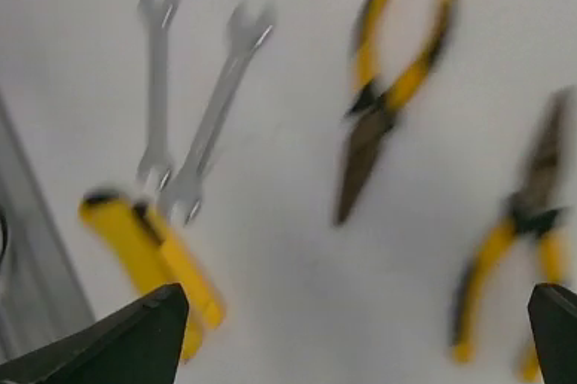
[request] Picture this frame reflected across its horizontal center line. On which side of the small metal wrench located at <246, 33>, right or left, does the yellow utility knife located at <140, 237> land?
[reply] left
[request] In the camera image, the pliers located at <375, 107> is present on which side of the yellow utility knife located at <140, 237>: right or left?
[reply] right
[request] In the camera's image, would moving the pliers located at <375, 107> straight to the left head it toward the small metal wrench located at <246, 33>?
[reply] yes
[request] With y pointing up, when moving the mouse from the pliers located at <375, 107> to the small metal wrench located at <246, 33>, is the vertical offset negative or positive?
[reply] positive
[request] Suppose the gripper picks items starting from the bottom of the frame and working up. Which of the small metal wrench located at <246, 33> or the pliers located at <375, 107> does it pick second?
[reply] the small metal wrench
